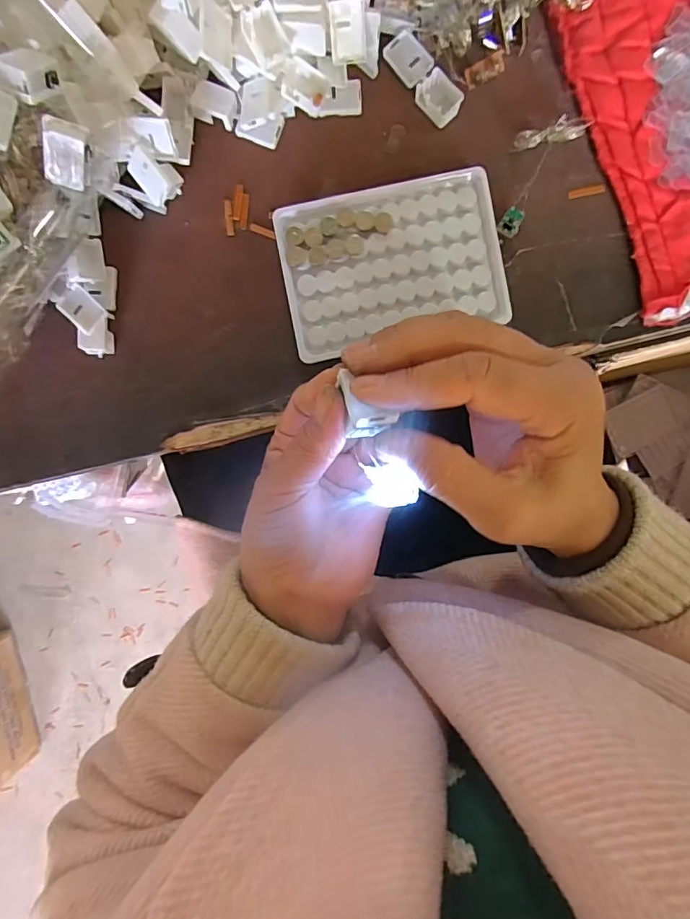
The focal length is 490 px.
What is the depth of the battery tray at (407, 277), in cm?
30.0
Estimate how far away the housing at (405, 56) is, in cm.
29.5
